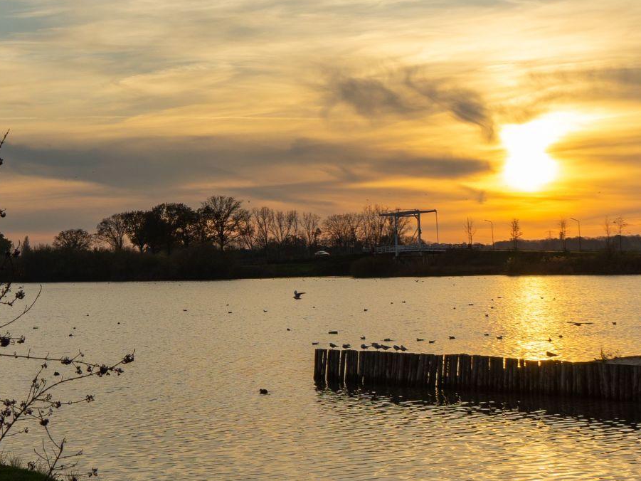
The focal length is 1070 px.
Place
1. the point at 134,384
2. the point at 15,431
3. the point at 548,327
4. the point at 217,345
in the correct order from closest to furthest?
the point at 15,431, the point at 134,384, the point at 217,345, the point at 548,327

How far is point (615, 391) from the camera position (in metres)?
34.3

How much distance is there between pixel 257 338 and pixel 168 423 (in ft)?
104

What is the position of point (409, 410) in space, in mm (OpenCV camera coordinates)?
(2707, 5308, 34250)

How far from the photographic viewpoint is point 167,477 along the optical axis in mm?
21464

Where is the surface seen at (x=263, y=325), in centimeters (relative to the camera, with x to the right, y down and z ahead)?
(-383, 563, 7078)

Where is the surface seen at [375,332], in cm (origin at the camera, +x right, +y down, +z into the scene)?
(313, 546, 6446)

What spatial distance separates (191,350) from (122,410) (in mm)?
21244

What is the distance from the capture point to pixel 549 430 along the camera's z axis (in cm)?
3001

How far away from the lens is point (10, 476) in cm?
1588

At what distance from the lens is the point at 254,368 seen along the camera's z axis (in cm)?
4552

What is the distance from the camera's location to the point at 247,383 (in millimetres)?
40160

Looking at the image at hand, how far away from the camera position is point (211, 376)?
4195 cm

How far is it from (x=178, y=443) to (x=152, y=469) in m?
3.55

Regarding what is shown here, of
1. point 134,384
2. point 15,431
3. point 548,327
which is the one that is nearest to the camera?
point 15,431

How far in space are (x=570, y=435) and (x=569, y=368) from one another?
704 cm

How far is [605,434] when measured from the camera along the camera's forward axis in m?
29.2

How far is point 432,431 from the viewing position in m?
29.6

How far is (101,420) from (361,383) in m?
13.4

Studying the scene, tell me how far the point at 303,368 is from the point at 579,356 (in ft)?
40.6

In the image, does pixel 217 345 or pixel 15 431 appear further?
pixel 217 345

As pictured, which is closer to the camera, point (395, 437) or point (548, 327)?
point (395, 437)
